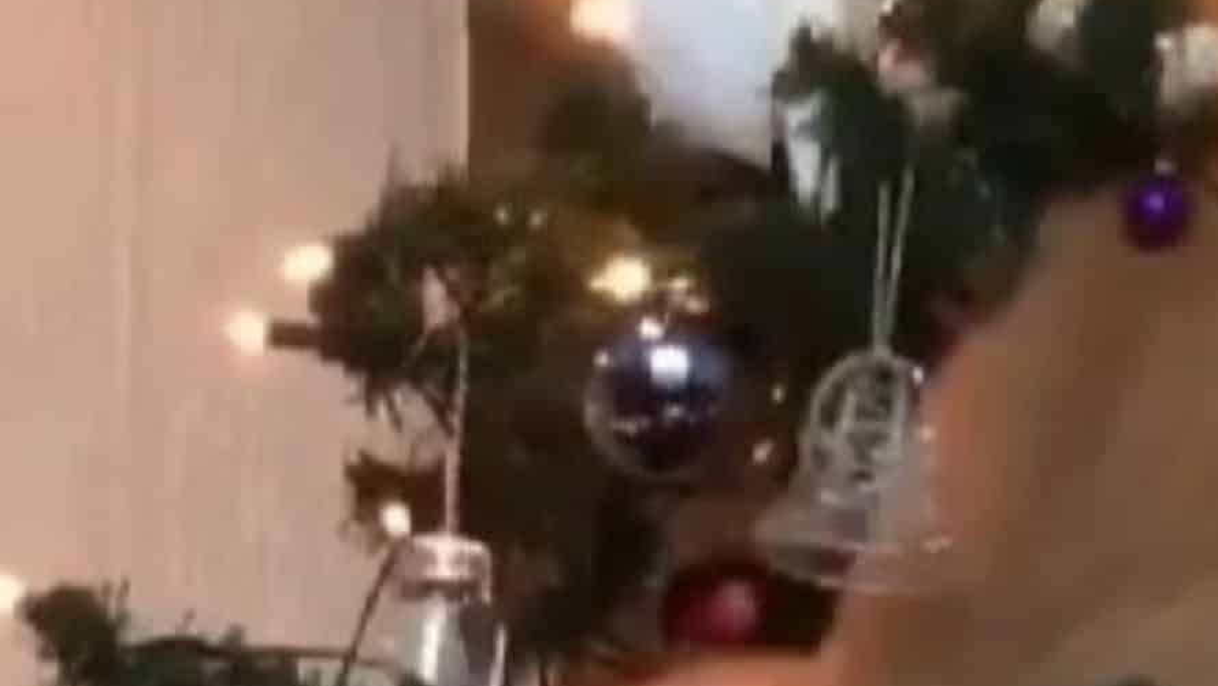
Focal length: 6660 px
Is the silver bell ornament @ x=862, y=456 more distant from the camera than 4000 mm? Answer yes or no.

No.

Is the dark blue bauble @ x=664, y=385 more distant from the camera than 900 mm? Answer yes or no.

Yes.

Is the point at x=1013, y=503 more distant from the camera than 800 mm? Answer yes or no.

Yes.

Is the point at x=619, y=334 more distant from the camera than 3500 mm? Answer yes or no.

No.

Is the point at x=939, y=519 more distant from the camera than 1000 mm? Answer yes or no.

Yes.

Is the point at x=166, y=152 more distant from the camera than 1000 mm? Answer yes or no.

Yes.

